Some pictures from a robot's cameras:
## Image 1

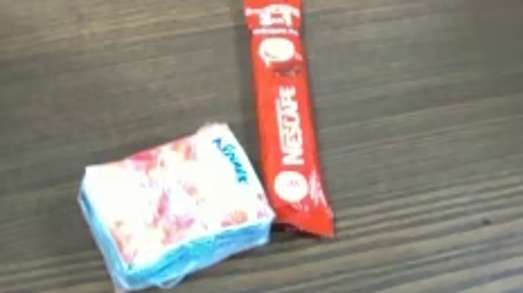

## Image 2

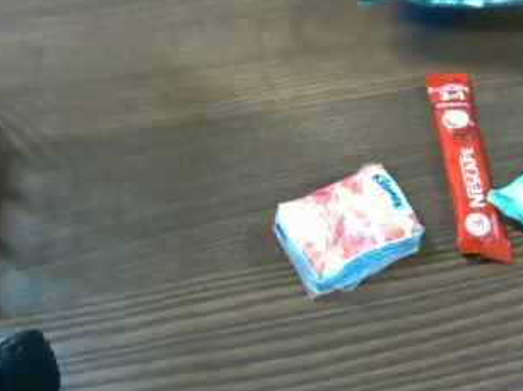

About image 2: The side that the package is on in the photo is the right.
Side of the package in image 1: left.
